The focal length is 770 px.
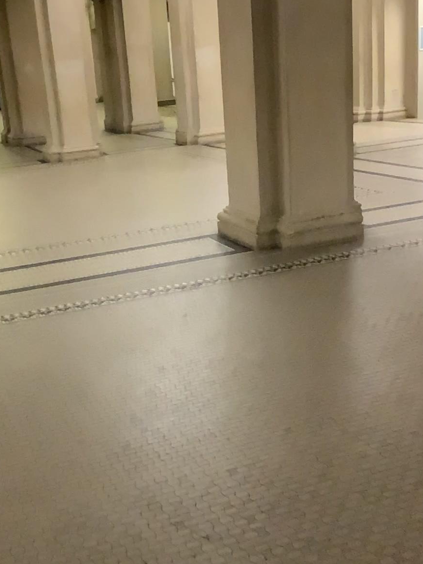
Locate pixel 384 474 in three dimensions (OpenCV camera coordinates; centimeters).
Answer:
(64, 72, 292)

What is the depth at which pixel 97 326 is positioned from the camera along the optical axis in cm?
466

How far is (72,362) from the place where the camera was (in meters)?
4.15

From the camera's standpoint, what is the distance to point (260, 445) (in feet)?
10.4

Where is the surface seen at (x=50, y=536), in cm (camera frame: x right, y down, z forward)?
(-56, 88, 263)

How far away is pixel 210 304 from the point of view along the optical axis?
492cm

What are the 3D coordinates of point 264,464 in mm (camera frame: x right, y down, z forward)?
(207, 715, 3043)

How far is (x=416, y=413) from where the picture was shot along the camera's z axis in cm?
337

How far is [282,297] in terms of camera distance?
16.3ft

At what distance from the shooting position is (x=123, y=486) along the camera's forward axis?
9.67 feet

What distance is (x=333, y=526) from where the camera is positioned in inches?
104

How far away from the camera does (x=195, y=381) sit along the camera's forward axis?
3.82 meters
